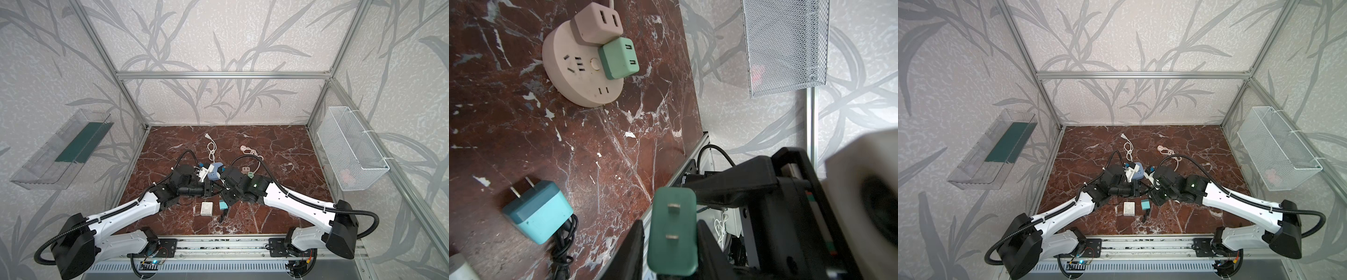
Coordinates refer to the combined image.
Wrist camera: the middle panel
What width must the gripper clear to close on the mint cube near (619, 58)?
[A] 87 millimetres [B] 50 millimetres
[B] 50 millimetres
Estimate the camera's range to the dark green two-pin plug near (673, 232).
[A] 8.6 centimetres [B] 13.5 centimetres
[A] 8.6 centimetres
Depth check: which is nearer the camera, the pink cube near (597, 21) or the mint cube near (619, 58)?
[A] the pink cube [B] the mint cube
[A] the pink cube
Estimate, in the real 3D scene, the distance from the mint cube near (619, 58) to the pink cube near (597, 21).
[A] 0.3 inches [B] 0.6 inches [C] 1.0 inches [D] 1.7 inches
[D] 1.7 inches
